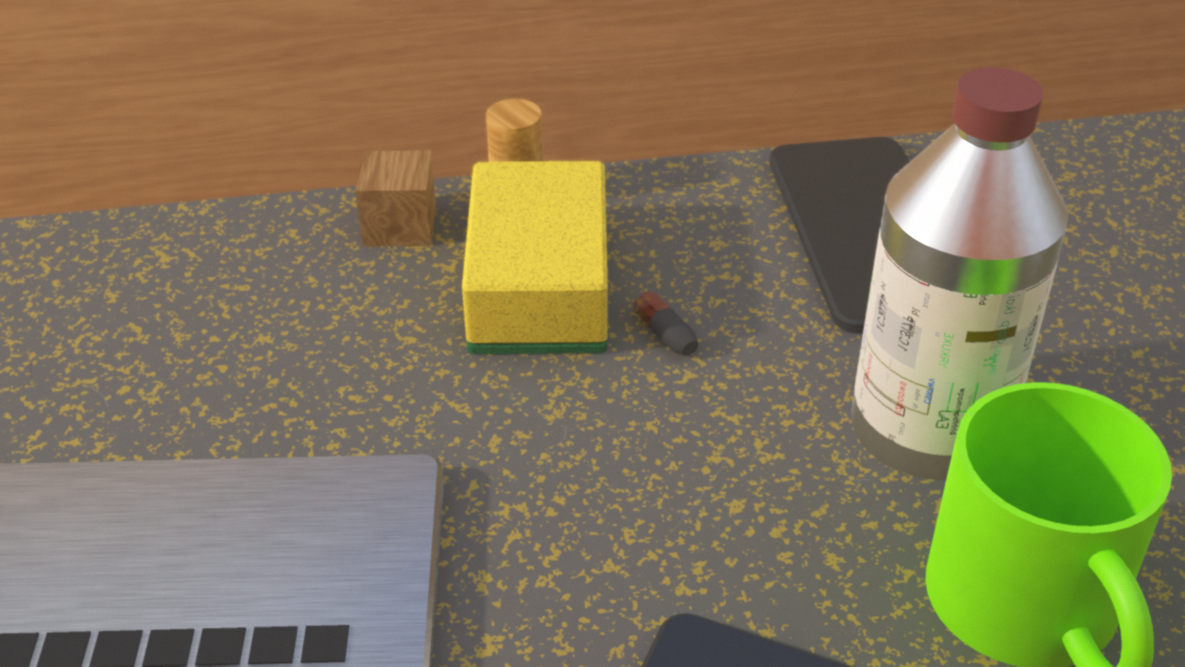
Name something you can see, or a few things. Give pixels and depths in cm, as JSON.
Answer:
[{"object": "sponge", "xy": [537, 259], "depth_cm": 65.7}, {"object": "mug", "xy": [1036, 565], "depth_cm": 50.2}]

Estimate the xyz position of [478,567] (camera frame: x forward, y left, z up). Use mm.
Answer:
(574, 45, -92)

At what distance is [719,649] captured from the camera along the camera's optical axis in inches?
21.04

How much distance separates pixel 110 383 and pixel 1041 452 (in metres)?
0.402

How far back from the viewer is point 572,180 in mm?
702

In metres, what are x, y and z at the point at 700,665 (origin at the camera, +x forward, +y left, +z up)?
(0.529, -0.039, -0.121)

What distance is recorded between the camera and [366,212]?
2.348ft

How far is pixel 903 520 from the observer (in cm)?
59.2

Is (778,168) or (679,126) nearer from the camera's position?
(778,168)

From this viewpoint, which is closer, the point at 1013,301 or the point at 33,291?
the point at 1013,301

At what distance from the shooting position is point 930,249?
53.8 centimetres

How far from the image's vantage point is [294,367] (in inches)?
26.09

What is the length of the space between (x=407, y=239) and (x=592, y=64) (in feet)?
1.489

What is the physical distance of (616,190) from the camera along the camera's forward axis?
766 mm

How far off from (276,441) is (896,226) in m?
0.277

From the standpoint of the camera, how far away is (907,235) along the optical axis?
1.785 ft

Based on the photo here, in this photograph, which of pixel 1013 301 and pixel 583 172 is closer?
pixel 1013 301

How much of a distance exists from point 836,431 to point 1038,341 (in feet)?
0.382
